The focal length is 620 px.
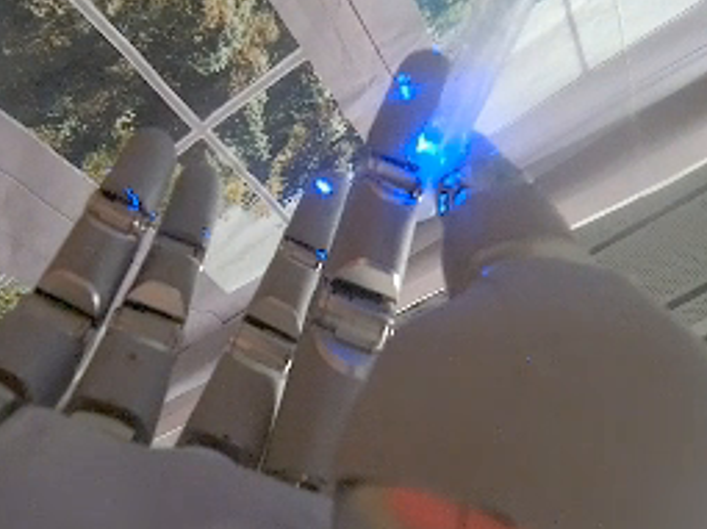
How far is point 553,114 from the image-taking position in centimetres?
67.1

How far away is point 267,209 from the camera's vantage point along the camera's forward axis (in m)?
0.66

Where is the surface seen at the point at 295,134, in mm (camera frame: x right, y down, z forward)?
(-59, -115, 605)

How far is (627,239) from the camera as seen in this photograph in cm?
143.9

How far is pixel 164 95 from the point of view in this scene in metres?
0.54

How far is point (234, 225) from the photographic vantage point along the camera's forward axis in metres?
0.67

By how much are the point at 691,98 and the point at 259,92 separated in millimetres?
463

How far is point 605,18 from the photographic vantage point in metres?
0.60

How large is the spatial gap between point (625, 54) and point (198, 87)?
41.4cm

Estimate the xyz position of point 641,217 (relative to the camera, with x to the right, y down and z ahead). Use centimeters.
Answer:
(63.7, -9.3, 145.1)

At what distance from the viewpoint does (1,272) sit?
61.8 centimetres

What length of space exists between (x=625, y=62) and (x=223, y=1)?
15.76 inches

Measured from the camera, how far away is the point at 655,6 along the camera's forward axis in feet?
2.00

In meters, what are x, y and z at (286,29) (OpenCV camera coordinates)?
(-0.058, -0.182, 0.528)

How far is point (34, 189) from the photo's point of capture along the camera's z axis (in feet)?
1.85

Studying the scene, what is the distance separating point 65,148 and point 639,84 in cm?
56.8
